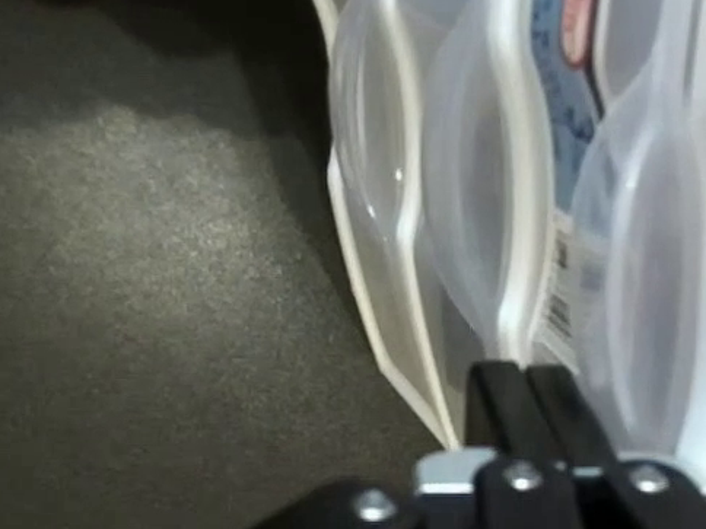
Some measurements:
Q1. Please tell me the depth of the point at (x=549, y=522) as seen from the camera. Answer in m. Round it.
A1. ~0.12 m

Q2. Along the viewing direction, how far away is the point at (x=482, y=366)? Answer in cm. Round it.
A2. ~17 cm

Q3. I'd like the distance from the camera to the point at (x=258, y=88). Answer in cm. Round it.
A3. ~29 cm

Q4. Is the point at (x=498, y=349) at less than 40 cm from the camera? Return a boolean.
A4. true

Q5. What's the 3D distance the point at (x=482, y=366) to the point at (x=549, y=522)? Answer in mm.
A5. ~53 mm

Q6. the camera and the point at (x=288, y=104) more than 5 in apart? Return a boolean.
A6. true

